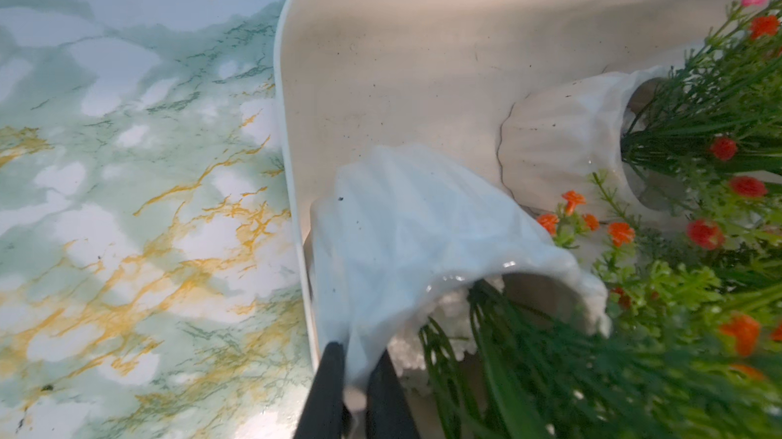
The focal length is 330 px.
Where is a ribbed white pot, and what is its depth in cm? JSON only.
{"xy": [561, 130], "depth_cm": 21.0}
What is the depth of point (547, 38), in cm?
25.9
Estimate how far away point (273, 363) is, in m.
0.199
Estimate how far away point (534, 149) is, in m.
0.226
